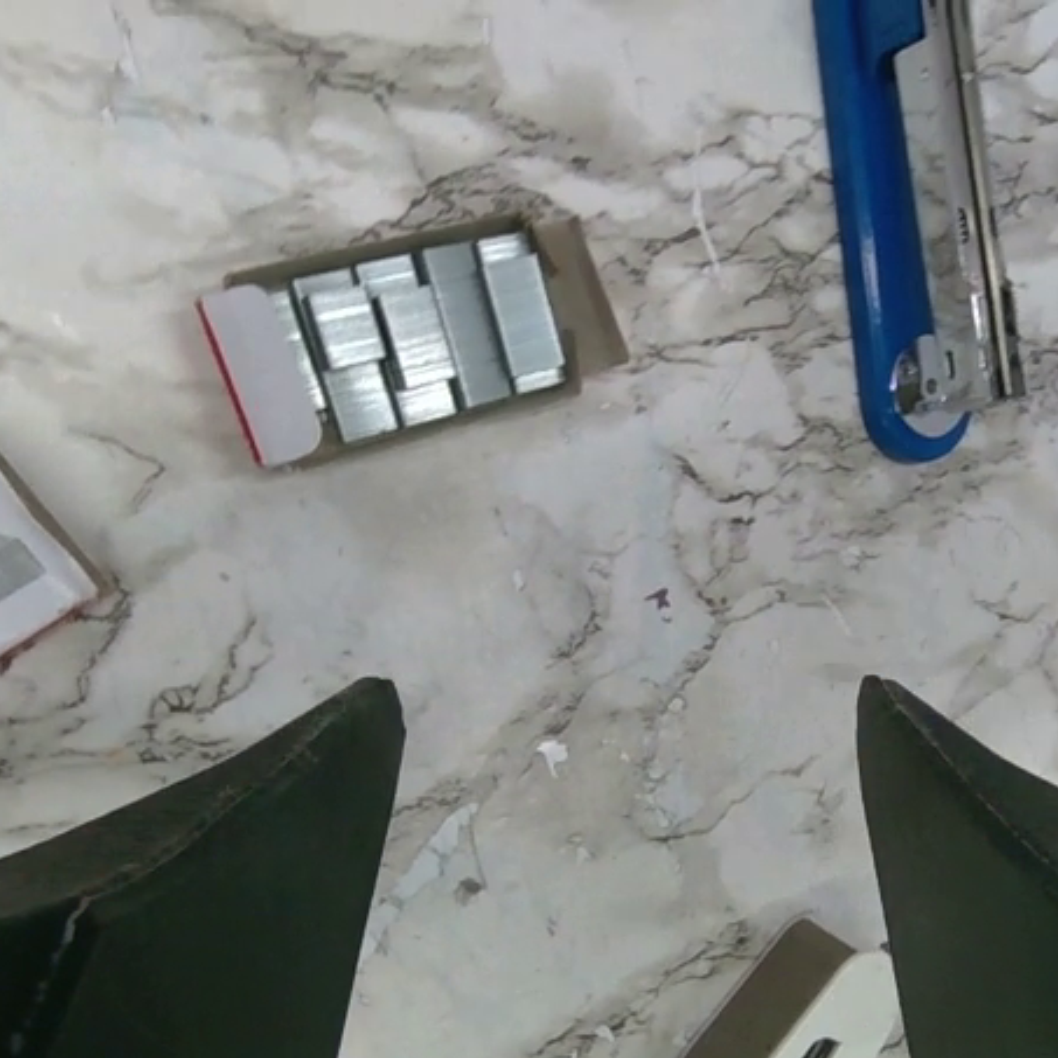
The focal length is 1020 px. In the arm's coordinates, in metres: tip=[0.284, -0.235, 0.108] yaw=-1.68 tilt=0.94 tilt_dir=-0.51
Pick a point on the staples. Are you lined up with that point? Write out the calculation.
Staples: at (423, 335)
Going straight down, the gripper lands at: (443, 642)
Gap right in the picture ≈ -0.007 m
Gap up in the picture ≈ 0.067 m
Picture right, in the arm's axes = (cos(yaw), sin(yaw)) = (cos(-1.68), sin(-1.68)) = (-0.109, -0.994)
Picture up, in the arm's axes = (-sin(yaw), cos(yaw)) = (0.994, -0.109)
Move = gap right × picture right + gap up × picture up = -0.007 × (-0.109, -0.994) + 0.067 × (0.994, -0.109) = (0.067, 0.000) m
New position = tip + move = (0.284, -0.235) + (0.067, 0.000) = (0.351, -0.235) m
Length of the move = √(0.067² + 0.000²) = 0.067 m
Lined up (within 0.02 m)? 0.067 ≥ 0.02, so no
